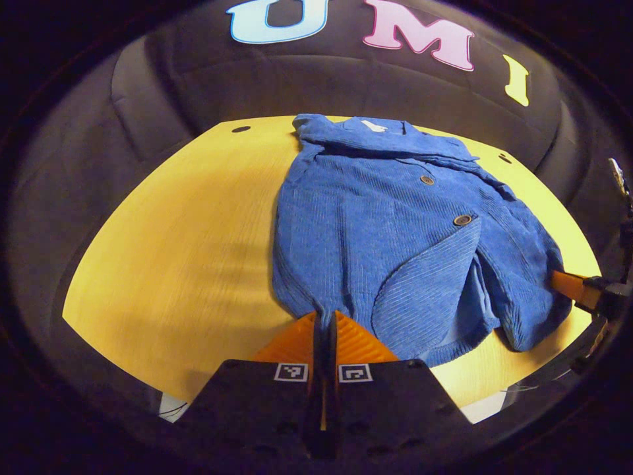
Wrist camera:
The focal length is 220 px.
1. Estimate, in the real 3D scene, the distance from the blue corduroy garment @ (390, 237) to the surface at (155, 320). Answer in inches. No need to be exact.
Approximately 10 inches.
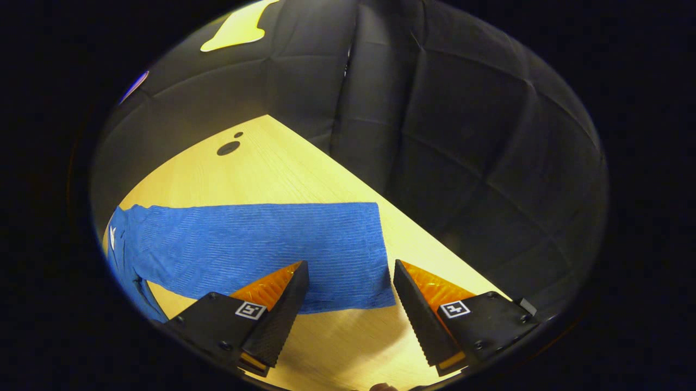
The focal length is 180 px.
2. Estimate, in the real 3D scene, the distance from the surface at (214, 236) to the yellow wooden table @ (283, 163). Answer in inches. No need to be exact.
Approximately 6 inches.
